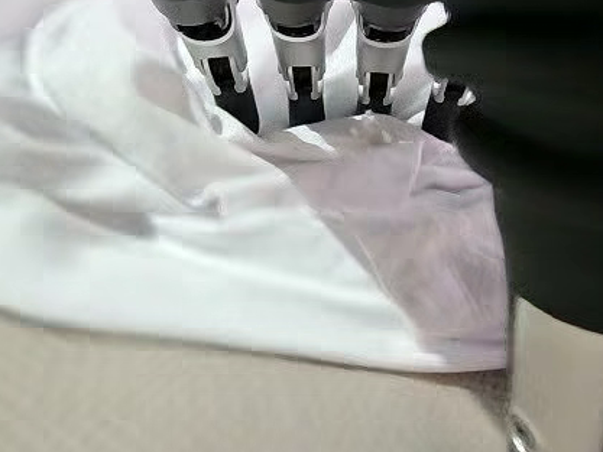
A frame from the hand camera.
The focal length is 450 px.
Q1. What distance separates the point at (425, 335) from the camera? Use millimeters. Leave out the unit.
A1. 99

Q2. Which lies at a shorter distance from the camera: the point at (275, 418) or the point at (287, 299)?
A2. point at (275, 418)

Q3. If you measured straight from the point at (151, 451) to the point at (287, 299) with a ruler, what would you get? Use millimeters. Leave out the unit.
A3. 42

